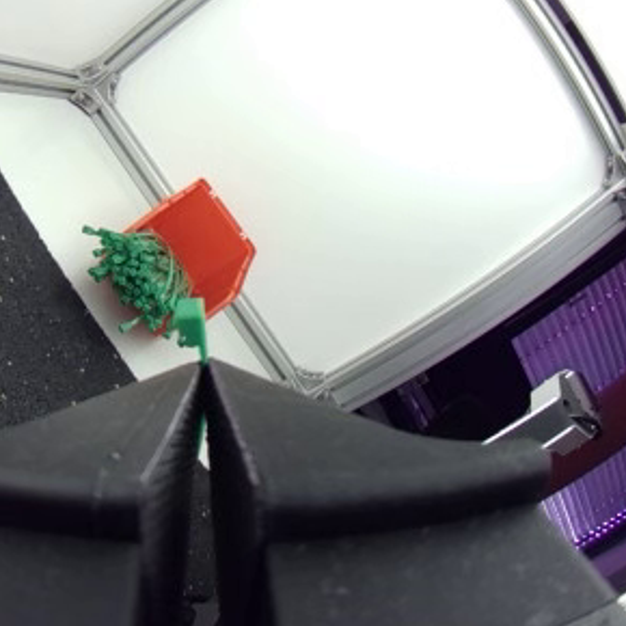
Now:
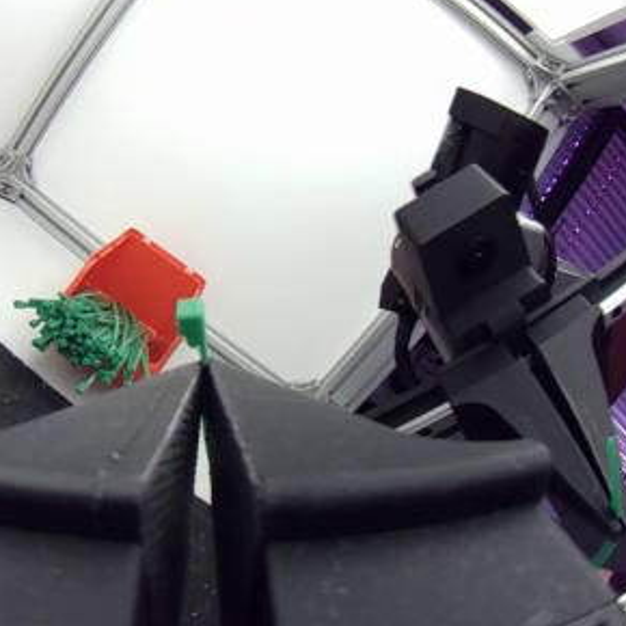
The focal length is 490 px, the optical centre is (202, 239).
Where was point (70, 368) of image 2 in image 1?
[118, 304]
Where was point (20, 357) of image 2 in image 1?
[71, 279]
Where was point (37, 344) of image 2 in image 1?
[94, 273]
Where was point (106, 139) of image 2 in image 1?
[199, 82]
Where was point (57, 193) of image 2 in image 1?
[135, 119]
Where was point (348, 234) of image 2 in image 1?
[400, 248]
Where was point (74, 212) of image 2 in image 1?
[146, 142]
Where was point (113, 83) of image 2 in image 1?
[222, 30]
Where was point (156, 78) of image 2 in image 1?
[266, 40]
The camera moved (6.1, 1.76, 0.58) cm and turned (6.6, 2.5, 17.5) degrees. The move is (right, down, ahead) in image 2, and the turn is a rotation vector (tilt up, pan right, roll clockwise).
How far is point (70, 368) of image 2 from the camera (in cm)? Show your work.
In image 1: (118, 304)
Lens distortion: too large to triangulate
Depth ≈ 55.2 cm
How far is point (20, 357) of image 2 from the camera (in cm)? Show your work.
In image 1: (71, 279)
Lens distortion: too large to triangulate
Depth ≈ 50.7 cm
